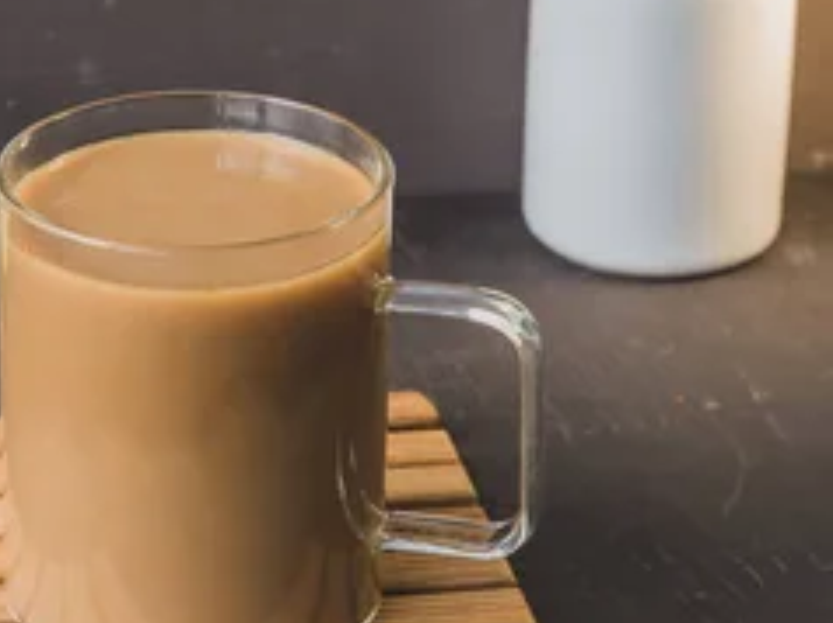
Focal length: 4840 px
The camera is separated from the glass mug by 1028 millimetres.
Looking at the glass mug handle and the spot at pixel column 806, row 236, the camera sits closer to the glass mug handle.
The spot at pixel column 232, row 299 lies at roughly 1023 millimetres from the camera.
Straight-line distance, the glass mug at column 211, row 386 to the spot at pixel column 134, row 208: 51 millimetres.
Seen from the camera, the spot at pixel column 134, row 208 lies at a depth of 1060 millimetres.
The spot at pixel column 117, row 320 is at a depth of 1026 millimetres.
